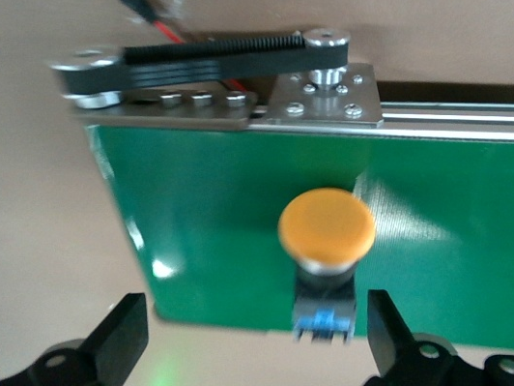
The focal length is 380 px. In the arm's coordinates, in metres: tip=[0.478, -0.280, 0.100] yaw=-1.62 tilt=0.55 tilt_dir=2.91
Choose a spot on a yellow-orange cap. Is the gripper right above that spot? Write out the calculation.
Yellow-orange cap: at (326, 228)
Where the gripper would land: (270, 239)
Offset right in the picture ≈ 0.027 m
Offset up in the picture ≈ 0.028 m
Picture right, in the arm's axes = (cos(yaw), sin(yaw)) = (cos(-1.62), sin(-1.62)) = (-0.049, -0.999)
Picture up, in the arm's axes = (-sin(yaw), cos(yaw)) = (0.999, -0.049)
Move = offset right * picture right + offset up * picture up = 0.027 * (-0.049, -0.999) + 0.028 * (0.999, -0.049) = (0.027, -0.028) m
New position = tip + move = (0.478, -0.280) + (0.027, -0.028) = (0.505, -0.308) m
Distance to move = sqrt(0.027^2 + (-0.028)^2) = 0.039 m
Lined up (within 0.02 m)? 0.039 >= 0.02, so no
